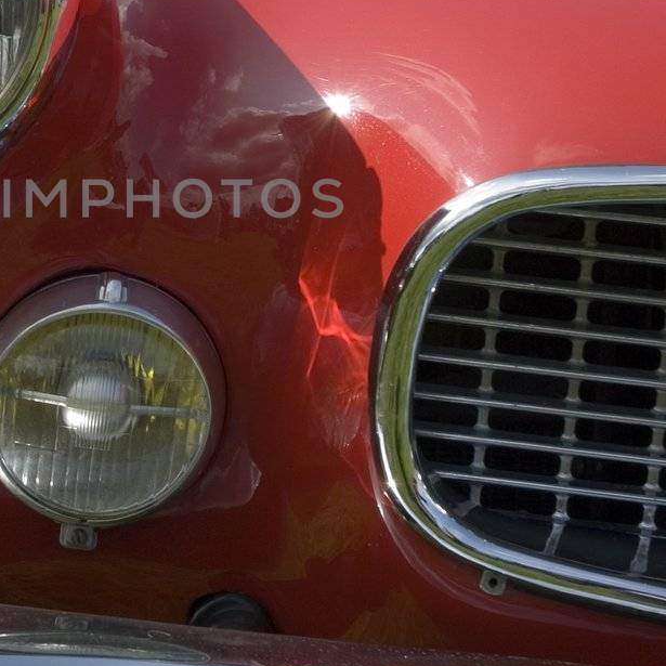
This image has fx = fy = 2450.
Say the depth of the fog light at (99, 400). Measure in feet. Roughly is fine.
4 ft.
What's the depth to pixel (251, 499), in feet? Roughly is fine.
4 ft.
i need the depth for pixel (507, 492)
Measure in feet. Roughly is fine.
4 ft.
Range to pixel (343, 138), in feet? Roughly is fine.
4 ft.
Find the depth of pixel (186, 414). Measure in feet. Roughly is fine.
4 ft.
